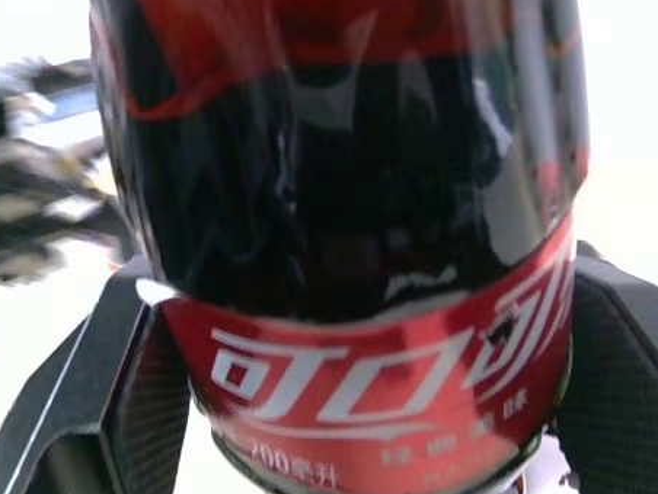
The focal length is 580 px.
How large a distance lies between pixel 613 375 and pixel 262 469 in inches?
1.67

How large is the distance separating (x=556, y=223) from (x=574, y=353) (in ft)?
0.073

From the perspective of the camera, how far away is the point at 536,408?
0.071m

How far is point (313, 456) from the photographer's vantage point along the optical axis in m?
0.065

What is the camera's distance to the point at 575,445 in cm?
7.6

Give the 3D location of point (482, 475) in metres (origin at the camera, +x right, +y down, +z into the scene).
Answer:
(0.018, 0.027, 0.070)

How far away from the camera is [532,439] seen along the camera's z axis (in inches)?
2.88

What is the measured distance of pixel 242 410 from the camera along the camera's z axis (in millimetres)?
65

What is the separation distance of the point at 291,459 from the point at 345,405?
1.1cm

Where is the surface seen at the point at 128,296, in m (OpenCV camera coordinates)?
(-0.024, 0.006, 0.067)

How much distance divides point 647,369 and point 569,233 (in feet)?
0.054

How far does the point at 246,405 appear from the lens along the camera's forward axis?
6.5 centimetres

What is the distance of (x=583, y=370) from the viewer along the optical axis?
0.074 meters

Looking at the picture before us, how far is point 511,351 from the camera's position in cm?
6.4

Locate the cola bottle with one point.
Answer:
(329, 171)
